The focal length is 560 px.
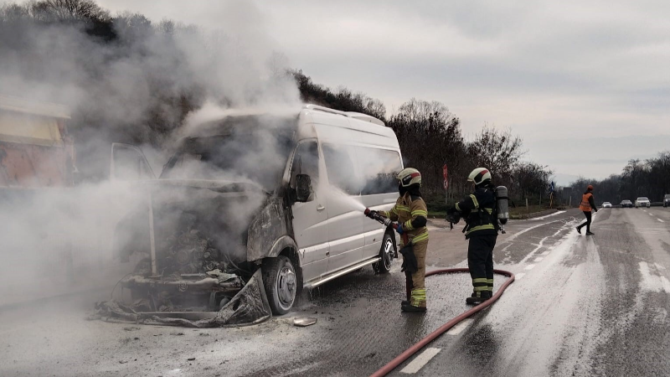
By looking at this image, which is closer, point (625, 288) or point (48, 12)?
point (48, 12)

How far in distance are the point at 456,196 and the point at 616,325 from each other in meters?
36.0

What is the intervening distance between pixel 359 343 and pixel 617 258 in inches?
335

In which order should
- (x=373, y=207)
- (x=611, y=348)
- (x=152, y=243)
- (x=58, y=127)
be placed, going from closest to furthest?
(x=611, y=348)
(x=152, y=243)
(x=58, y=127)
(x=373, y=207)

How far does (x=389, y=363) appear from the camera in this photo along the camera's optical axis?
4.64m

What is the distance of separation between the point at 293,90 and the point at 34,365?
628 centimetres

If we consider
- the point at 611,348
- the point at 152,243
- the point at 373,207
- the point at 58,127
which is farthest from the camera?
the point at 373,207

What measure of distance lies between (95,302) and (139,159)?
1955 mm

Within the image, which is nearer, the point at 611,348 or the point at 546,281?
the point at 611,348

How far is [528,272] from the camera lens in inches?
389

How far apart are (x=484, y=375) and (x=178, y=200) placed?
3.74 meters

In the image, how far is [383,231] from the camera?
31.8 feet

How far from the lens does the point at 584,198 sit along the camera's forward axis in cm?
1873

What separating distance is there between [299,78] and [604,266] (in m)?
6.73

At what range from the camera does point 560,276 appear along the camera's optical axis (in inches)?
375

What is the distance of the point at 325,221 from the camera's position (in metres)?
7.30

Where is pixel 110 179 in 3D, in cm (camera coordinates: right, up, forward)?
(-300, 12, 746)

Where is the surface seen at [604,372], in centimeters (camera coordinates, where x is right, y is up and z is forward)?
(219, -149, 455)

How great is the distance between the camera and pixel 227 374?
14.8ft

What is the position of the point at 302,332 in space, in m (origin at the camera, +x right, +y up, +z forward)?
(-0.34, -1.50, 5.84)

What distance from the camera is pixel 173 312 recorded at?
591cm

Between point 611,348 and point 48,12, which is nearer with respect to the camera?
point 611,348

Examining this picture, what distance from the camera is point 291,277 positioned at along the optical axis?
6605mm
